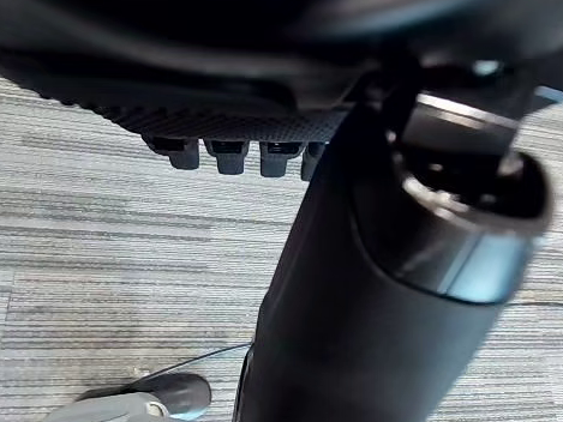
Of the two, the spot at pixel (376, 403) and the spot at pixel (479, 420), which one is farther back? The spot at pixel (479, 420)
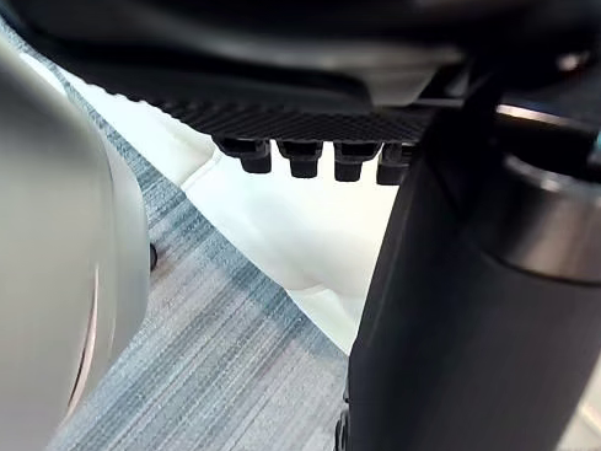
Of the two, the spot at pixel (105, 409) and the spot at pixel (478, 202), which one is farther back? The spot at pixel (105, 409)
